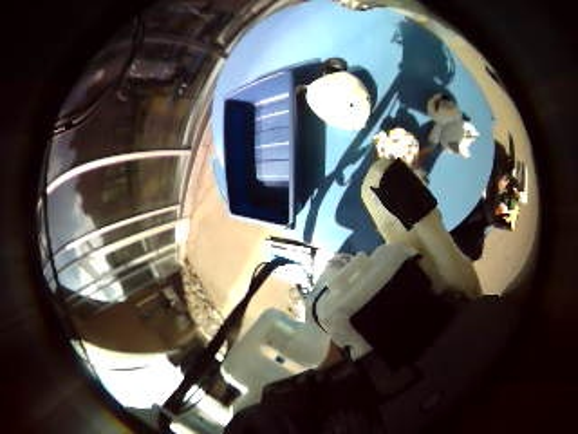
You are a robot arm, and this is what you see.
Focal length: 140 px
1. How far do you reckon the spot at (186,205) is from the dark container seen at (262,150)? Reply in plain English.
2.45 m
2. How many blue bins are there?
There is one blue bin.
3. Camera-to-spot at (199,261) range? Reply in plain English.
About 2.70 m.
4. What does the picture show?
A fisheye view of robotic hardware over a light blue round surface holding a blue bin and some pale objects, in strong light and shadow.
5. Say how much deeper the spot at (186,205) sits than the dark container seen at (262,150). Reply in plain English.
Depth difference is 1.72 m.
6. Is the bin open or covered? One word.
Open
